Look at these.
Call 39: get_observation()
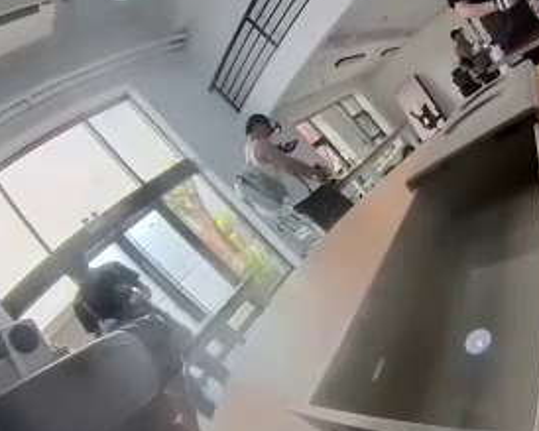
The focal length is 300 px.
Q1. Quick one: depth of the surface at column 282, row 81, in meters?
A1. 5.26

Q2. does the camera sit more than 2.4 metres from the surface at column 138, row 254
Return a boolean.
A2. true

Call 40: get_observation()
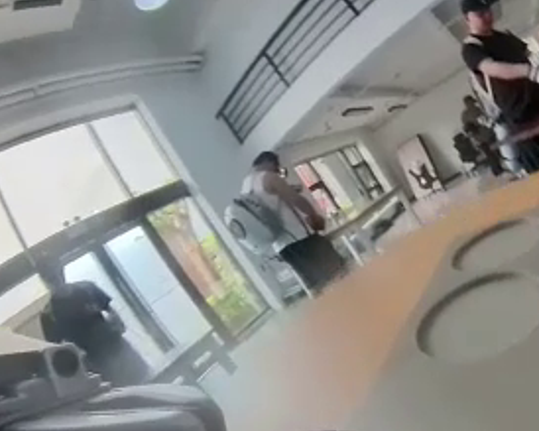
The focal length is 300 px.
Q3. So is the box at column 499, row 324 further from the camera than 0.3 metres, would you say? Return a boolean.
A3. false

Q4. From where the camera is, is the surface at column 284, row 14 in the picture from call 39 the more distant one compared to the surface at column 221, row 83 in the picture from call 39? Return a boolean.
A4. false

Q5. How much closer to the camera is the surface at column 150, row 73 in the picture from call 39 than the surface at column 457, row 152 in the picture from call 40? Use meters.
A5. 1.18

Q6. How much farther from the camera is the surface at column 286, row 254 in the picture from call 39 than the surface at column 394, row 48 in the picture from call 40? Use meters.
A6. 1.45

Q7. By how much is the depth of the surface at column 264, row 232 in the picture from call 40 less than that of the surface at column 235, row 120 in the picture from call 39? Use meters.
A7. 3.69

